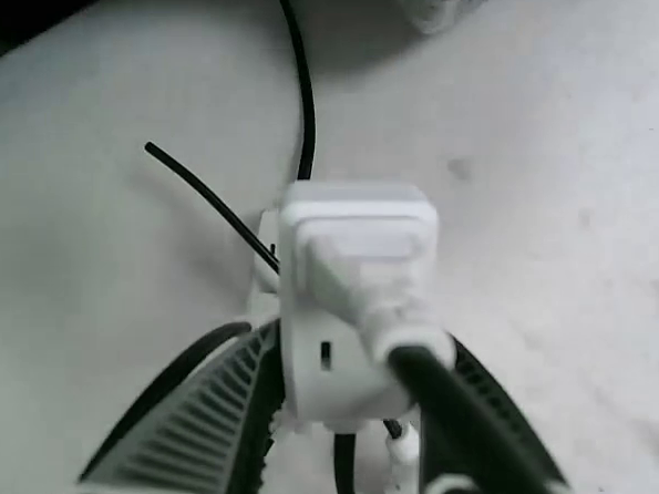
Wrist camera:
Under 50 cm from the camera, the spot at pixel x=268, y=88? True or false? True.
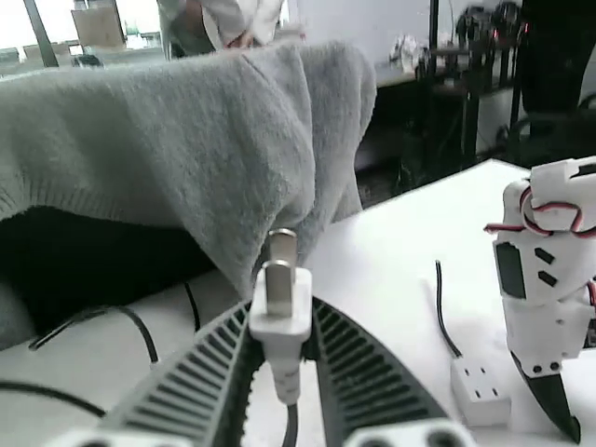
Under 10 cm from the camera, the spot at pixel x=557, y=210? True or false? False.
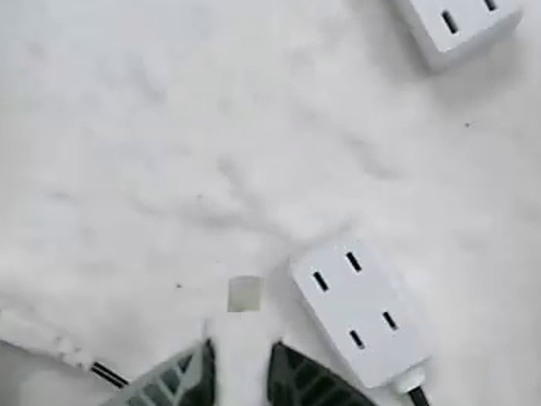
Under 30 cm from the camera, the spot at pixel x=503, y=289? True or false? True.
